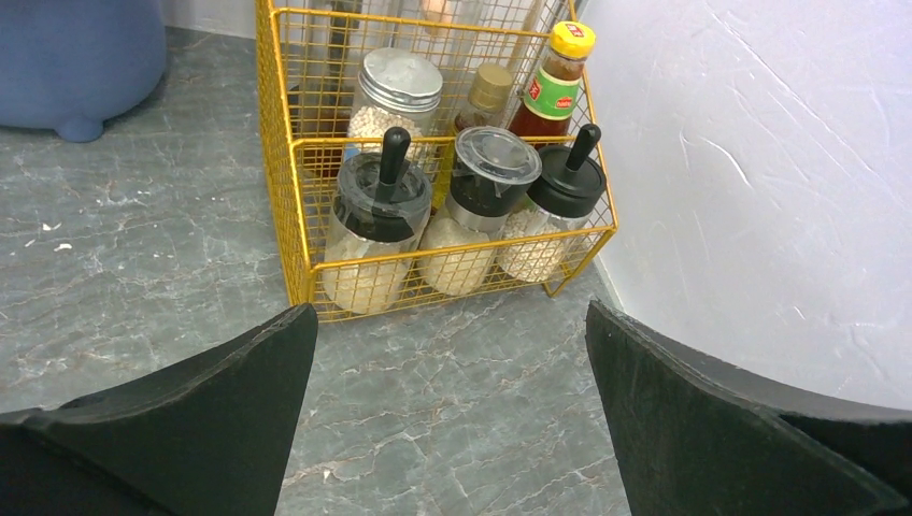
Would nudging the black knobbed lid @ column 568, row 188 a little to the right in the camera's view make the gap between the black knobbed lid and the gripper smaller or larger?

larger

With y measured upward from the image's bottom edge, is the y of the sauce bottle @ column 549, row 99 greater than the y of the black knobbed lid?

yes

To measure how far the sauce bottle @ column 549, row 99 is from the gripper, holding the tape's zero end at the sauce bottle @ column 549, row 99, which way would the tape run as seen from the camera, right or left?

left

